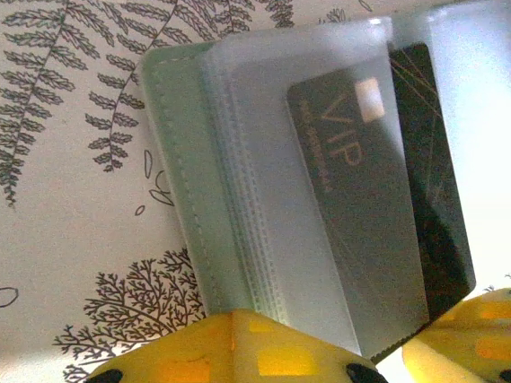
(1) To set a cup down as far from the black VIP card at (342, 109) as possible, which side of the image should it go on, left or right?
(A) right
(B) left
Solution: B
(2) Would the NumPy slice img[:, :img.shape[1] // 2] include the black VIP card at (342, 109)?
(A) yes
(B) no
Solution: B
